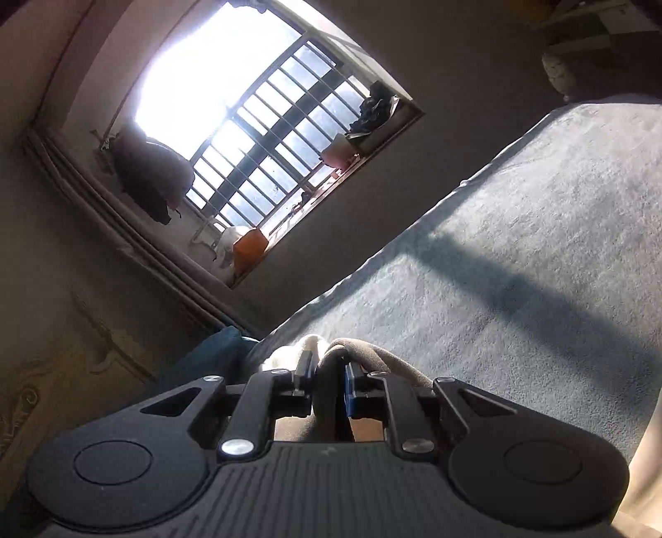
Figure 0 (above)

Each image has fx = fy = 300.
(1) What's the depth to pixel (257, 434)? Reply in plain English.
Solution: 6.4 cm, roughly.
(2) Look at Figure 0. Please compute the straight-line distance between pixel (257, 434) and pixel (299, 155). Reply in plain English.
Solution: Approximately 220.4 cm.
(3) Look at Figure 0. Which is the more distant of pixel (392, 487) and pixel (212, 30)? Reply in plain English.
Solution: Pixel (212, 30) is the more distant one.
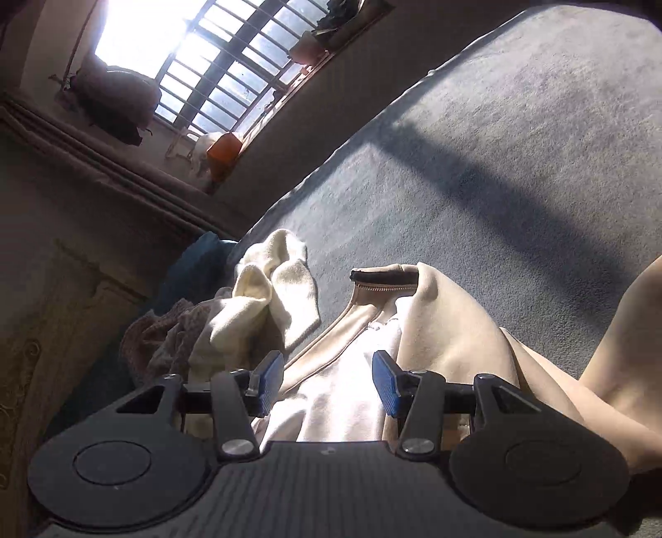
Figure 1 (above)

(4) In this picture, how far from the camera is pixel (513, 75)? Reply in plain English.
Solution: 36.2 cm, roughly.
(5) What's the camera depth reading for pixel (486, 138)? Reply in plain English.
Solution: 36.3 cm from the camera.
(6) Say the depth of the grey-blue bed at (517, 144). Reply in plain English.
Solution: It's roughly 31.6 cm from the lens.
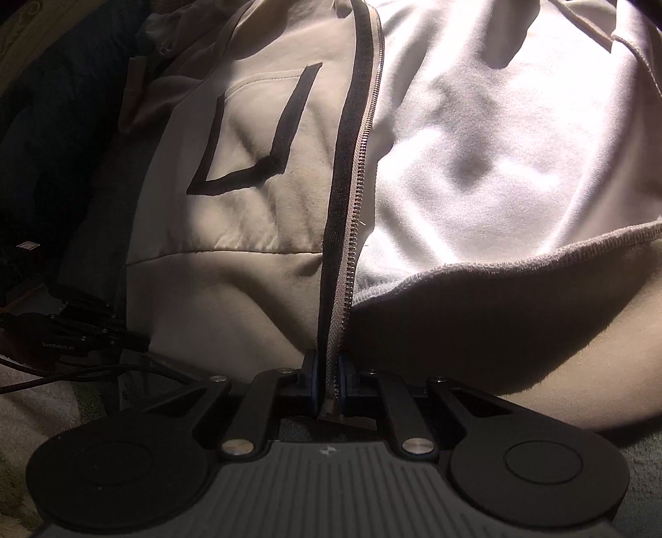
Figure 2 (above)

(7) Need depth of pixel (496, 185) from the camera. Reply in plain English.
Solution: Its depth is about 14.0 cm.
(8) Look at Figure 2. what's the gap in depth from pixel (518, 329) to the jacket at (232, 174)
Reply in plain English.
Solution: About 11.3 cm.
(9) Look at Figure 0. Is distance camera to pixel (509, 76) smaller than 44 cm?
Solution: No.
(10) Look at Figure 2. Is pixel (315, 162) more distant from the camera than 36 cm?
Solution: No.
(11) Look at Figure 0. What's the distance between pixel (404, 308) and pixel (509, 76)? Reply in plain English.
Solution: The distance is about 123.2 cm.
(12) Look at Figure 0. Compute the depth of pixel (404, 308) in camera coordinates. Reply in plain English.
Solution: Its depth is about 54.8 cm.
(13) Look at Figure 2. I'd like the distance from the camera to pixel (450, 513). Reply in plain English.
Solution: Roughly 4.0 cm from the viewpoint.
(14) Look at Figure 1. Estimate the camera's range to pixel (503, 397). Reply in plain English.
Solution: It's 7.8 cm away.
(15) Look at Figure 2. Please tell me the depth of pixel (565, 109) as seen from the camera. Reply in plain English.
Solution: Close to 12.3 cm.
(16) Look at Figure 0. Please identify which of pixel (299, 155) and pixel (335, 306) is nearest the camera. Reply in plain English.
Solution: The closer one is pixel (335, 306).
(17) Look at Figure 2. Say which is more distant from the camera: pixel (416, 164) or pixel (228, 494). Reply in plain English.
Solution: That's pixel (416, 164).
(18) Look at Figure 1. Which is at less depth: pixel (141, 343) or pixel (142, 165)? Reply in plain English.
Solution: I'd say pixel (141, 343).
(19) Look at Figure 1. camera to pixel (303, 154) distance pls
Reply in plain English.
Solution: 145.3 cm, roughly.
